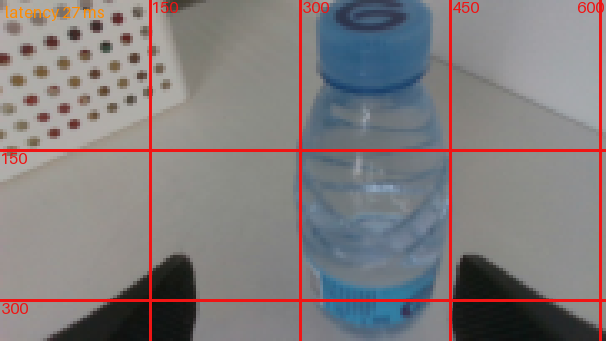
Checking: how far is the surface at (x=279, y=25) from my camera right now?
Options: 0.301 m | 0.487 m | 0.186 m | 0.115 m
0.487 m
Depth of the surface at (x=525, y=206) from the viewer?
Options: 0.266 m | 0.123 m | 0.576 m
0.266 m
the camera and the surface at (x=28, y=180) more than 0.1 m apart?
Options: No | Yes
Yes
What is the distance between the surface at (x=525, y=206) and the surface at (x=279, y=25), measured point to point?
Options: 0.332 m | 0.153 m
0.332 m
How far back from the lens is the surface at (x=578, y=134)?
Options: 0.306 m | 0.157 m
0.306 m
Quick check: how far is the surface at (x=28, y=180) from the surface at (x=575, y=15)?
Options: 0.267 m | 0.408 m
0.408 m
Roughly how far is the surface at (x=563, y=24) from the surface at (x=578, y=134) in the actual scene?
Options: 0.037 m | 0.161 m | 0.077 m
0.077 m
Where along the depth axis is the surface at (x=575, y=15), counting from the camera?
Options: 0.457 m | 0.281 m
0.281 m
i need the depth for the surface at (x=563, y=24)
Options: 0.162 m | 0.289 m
0.289 m
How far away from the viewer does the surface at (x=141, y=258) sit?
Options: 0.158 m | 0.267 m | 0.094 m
0.267 m
